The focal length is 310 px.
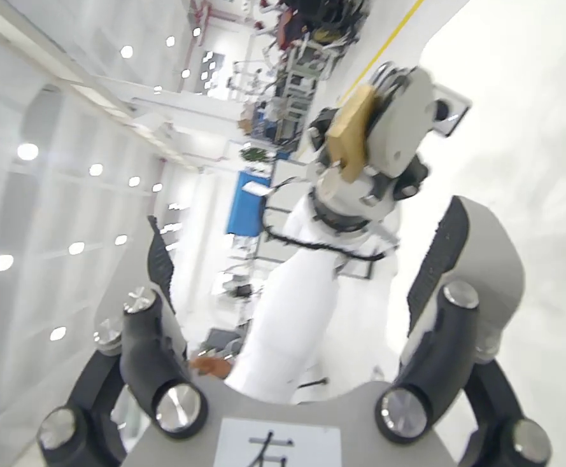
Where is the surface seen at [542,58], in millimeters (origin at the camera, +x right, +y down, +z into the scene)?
(292, -194, 308)

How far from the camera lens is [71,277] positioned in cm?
427.3

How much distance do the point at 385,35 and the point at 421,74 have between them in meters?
3.400

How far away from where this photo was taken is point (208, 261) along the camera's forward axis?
5888 mm

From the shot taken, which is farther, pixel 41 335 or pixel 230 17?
pixel 230 17

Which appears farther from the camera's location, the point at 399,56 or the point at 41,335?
the point at 41,335

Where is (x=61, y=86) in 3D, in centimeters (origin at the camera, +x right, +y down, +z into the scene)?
(-260.2, -171.8, 329.1)

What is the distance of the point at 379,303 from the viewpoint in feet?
6.517

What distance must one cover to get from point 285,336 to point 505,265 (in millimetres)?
263

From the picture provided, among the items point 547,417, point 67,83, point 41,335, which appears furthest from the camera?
point 41,335

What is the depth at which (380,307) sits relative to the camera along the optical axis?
1960 millimetres

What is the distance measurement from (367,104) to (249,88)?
19.961 feet

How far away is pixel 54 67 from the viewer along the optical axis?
2.964 metres

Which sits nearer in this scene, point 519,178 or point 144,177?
point 519,178

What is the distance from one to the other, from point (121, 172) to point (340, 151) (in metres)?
5.595

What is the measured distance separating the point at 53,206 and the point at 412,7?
4452 mm

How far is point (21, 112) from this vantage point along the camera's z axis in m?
2.903

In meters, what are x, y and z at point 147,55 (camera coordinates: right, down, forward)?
(-2.159, -2.878, 4.532)

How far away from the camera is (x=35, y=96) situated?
300.8 cm

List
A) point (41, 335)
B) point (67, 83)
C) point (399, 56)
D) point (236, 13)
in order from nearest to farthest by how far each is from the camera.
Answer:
point (399, 56)
point (67, 83)
point (41, 335)
point (236, 13)

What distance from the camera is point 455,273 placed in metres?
0.086

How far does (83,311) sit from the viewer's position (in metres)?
4.673
